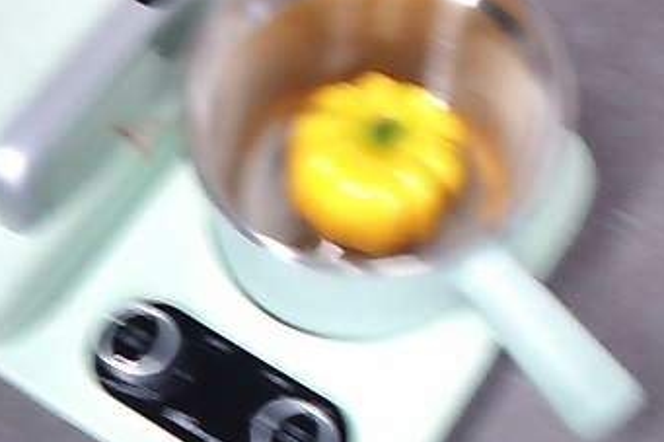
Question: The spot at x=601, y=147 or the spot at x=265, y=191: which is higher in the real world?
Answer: spot at x=265, y=191

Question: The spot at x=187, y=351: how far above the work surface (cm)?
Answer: 6

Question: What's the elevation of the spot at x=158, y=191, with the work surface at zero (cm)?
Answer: 5

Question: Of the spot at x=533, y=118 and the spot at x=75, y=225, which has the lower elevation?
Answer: spot at x=75, y=225

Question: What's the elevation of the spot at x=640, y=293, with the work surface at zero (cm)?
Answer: 0

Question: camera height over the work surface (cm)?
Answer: 44

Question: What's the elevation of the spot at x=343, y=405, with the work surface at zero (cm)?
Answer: 5

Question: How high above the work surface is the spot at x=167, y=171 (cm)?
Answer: 6

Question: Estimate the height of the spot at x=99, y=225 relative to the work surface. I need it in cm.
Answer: 7

